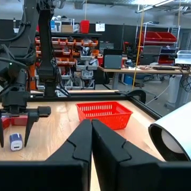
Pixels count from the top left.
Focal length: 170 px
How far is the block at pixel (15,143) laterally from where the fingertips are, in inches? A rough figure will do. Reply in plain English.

To be in line with the block at pixel (15,143), the fingertips should slide 6 inches left.

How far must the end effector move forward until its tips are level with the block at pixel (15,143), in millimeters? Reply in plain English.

The gripper's remaining advance to be level with the block at pixel (15,143) is 252 millimeters.

